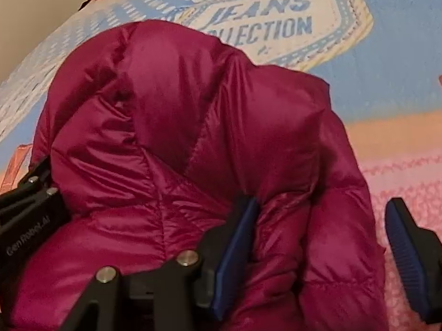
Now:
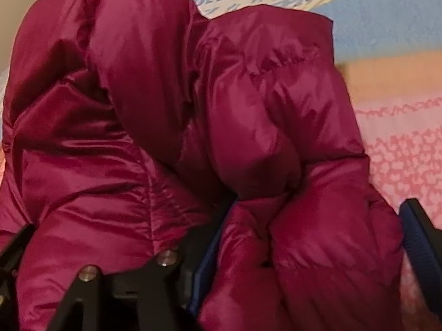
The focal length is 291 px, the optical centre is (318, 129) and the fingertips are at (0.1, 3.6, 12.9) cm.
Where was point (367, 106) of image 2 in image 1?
[361, 166]
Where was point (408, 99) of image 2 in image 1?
[395, 159]
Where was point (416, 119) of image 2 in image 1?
[402, 177]
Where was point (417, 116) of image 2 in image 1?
[403, 175]
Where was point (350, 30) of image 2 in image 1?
[347, 91]
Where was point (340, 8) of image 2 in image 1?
[338, 67]
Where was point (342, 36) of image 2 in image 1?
[340, 97]
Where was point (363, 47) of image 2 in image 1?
[358, 109]
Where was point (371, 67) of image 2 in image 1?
[365, 129]
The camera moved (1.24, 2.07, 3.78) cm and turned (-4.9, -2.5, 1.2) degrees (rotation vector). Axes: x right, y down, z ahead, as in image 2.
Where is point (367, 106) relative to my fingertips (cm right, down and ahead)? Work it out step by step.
Match in image 1: (361, 166)
Lens distortion: small
Corrected for the turn = (361, 166) rotated by (4.9, 2.5, -1.2) degrees = (374, 140)
Parallax in y = 140 - 106 = 34 px
Pixels from centre = 140 - 129 = 11 px
Depth = (focal length × move down - pixels from centre × move ahead) / parallax = (291 × 2.07 - 11 × 3.78) / 34 = (602.37 - 41.58) / 34 = 560.79 / 34 = 16.5 cm
Right of the camera = (x - centre x) × depth / focal length = (367 - 318) × 16.5 / 291 = 2.8 cm
Down from the camera = (y - centre y) × depth / focal length = (106 - 129) × 16.5 / 291 = -1.3 cm
Offset = (right, down, depth) - fingertips = (2.8, -1.3, 16.5) - (0.1, 3.6, 12.9) = (2.7, -4.9, 3.6) cm
Between the fingers? no
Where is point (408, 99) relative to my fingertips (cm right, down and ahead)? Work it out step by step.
Match in image 1: (395, 159)
Lens distortion: too large to triangulate
Estimated depth ≈ 16.3 cm
Right of the camera ≈ 5.2 cm
Down from the camera ≈ -1.8 cm
Offset = (right, down, depth) - fingertips = (5.2, -1.8, 16.3) - (0.1, 3.6, 12.9) = (5.1, -5.4, 3.4) cm
Between the fingers? no
